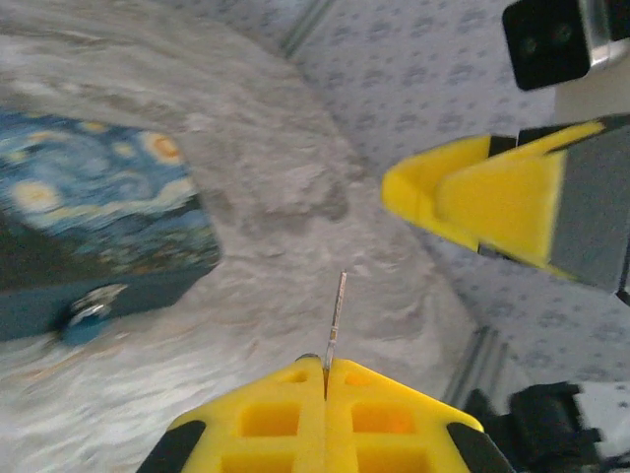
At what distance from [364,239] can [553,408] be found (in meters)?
0.320

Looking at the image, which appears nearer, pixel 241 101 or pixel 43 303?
pixel 43 303

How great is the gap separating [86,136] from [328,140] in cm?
49.1

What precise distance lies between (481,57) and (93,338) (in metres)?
0.715

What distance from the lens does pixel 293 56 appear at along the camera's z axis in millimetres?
865

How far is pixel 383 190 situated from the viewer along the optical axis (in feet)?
0.574

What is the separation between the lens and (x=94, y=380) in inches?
10.23

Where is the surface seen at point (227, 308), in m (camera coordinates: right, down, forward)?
(-0.087, 0.068, 0.364)

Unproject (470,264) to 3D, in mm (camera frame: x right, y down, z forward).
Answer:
(296, 54, 761)

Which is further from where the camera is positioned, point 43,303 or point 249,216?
point 249,216

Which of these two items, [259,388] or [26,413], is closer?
[259,388]

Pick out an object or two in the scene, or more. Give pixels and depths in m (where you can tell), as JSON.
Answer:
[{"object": "padlock", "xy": [87, 314], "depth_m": 0.244}, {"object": "Starry Night box", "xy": [88, 212], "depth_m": 0.240}, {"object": "key", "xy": [337, 309]}]

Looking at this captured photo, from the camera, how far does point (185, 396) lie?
294 mm

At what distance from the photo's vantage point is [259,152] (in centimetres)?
54.1

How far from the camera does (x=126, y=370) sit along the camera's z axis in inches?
10.90

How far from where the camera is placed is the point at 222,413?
0.066 metres

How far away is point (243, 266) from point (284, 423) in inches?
13.51

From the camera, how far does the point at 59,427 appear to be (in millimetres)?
234
